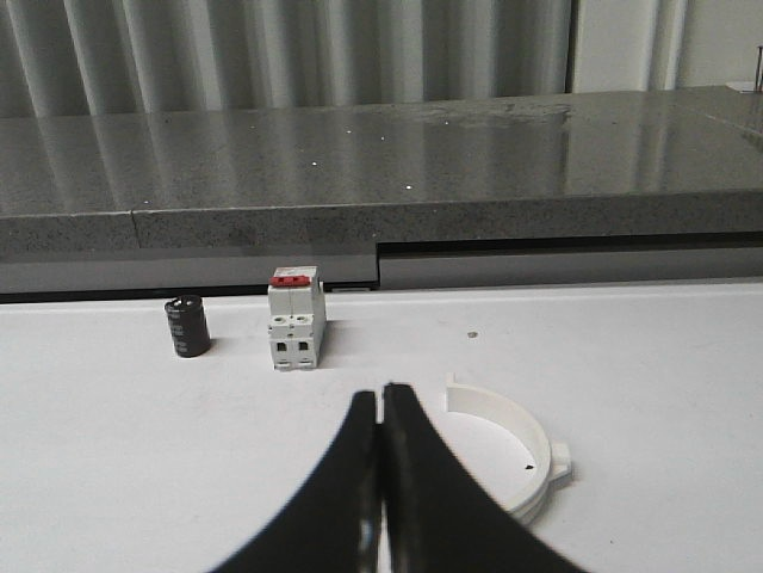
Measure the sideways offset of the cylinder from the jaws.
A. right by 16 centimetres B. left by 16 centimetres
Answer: B
